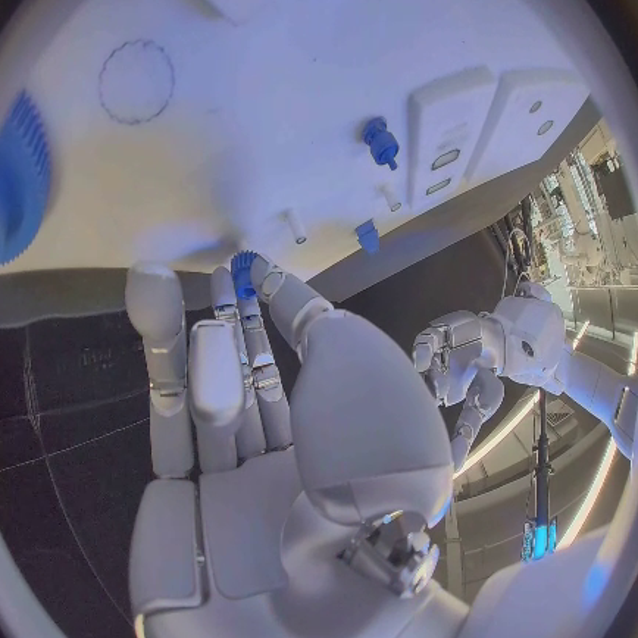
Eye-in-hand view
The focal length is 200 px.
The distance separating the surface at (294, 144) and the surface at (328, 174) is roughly 3cm.
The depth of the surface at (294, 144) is 8cm.
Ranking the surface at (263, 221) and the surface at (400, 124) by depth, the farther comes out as the surface at (263, 221).
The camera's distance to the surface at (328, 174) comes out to 11cm.
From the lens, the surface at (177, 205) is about 7cm away.
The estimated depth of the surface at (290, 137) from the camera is 7cm.
